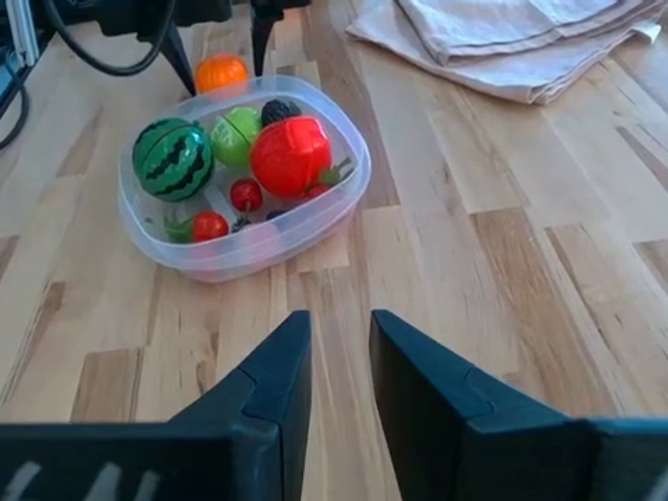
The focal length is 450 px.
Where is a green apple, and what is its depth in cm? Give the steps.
Position in the image: (237, 124)
Edge pixels: (225, 164), (243, 107)
Apparent size = √((243 − 225)² + (164 − 107)²) = 60 px
Real size ≈ 4.7 cm
Distance from the camera = focal length × real size ÷ apparent size = 450 × 4.7 ÷ 60 = 35.2 cm
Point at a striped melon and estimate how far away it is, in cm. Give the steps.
Position in the image: (173, 157)
Edge pixels: (173, 118), (173, 201)
Apparent size = 201 − 118 = 83 px
Real size ≈ 5.7 cm
Distance from the camera = focal length × real size ÷ apparent size = 450 × 5.7 ÷ 83 = 30.9 cm
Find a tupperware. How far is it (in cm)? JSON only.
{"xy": [231, 256], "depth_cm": 26.5}
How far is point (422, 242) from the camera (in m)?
0.30
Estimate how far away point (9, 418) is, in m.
0.26
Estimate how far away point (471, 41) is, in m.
0.44
